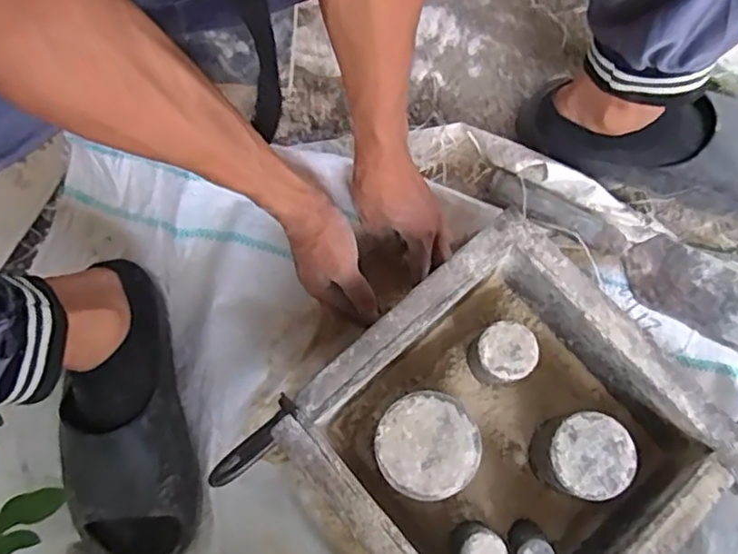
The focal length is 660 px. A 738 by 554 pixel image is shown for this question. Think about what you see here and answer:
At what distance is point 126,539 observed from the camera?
1.769 feet

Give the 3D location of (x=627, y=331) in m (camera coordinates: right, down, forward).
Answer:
(0.186, 0.039, 0.475)

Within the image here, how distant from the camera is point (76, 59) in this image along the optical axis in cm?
33.6

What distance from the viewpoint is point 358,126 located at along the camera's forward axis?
475 mm

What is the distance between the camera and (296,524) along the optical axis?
0.554 m

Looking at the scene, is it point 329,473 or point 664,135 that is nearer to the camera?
point 329,473

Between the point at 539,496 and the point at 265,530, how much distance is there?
0.753ft

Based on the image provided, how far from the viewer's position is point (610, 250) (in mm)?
578

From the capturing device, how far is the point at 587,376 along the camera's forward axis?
1.813 ft

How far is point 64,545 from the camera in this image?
0.557 metres

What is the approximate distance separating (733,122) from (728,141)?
0.059ft

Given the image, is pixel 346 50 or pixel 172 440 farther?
pixel 172 440

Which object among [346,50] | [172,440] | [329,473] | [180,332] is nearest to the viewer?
[346,50]

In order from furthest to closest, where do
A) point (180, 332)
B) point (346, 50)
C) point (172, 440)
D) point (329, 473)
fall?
point (180, 332) → point (172, 440) → point (329, 473) → point (346, 50)

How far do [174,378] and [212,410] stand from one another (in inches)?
2.12

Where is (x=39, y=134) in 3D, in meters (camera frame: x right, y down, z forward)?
(-0.197, -0.085, 0.395)

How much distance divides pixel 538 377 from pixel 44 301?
378 mm

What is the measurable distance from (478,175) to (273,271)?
0.673 feet

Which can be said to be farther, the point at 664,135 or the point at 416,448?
the point at 664,135

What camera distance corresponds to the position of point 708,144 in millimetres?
568

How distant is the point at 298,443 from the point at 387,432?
6.3 cm

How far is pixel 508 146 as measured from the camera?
0.577 m

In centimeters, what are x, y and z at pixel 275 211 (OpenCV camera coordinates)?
(-6.9, -4.8, 48.5)
